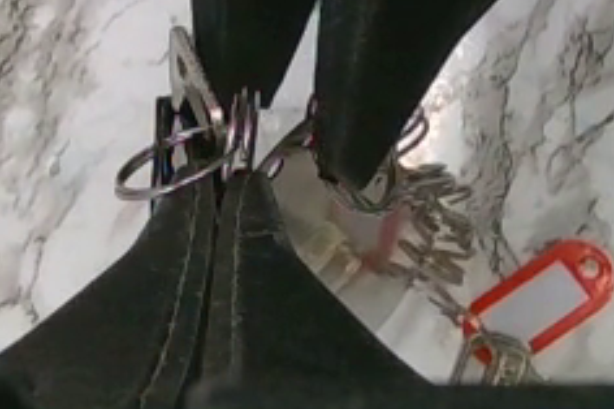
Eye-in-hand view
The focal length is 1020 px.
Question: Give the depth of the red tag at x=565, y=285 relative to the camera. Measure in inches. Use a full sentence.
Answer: The red tag at x=565, y=285 sits 11.8 in from the camera.

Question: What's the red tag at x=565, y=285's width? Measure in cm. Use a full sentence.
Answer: Side to side, the width of the red tag at x=565, y=285 is about 2.3 cm.

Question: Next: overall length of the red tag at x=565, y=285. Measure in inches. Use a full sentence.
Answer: The true length of the red tag at x=565, y=285, not its pixel size, is 1.5 in.

